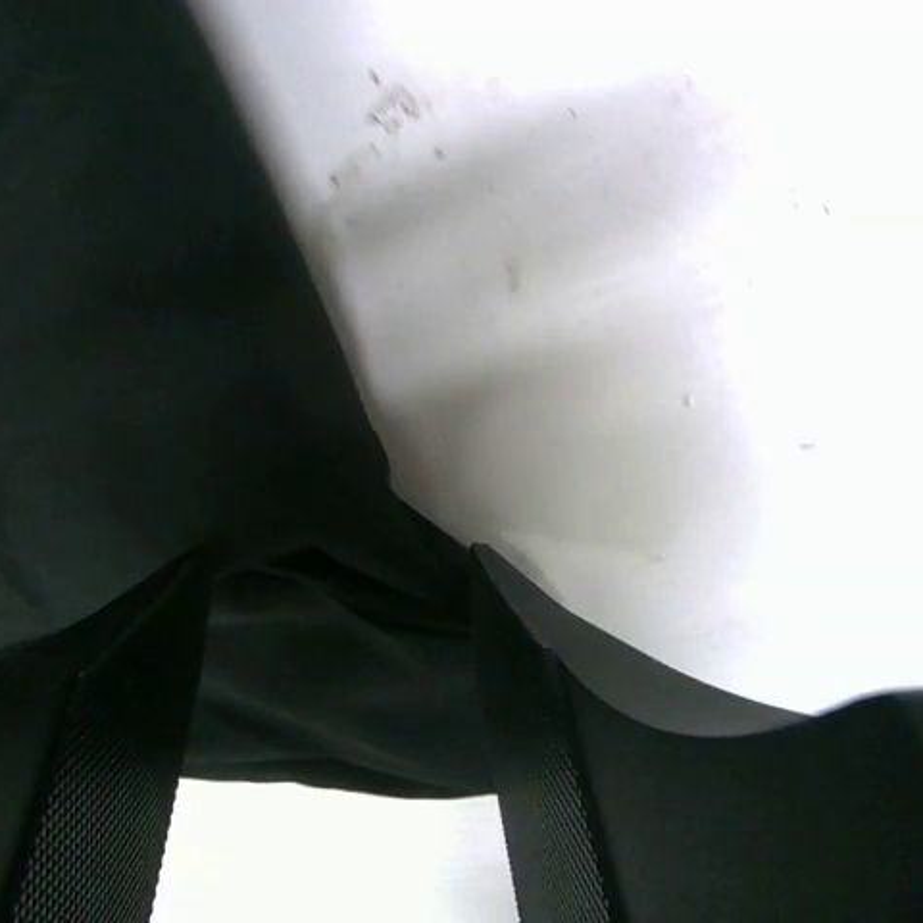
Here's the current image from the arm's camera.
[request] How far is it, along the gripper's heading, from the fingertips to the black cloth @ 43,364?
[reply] About 43 millimetres
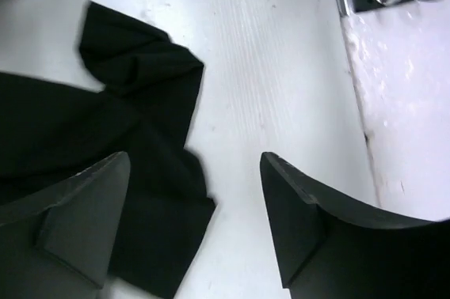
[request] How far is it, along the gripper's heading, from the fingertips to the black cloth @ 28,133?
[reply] About 137 millimetres
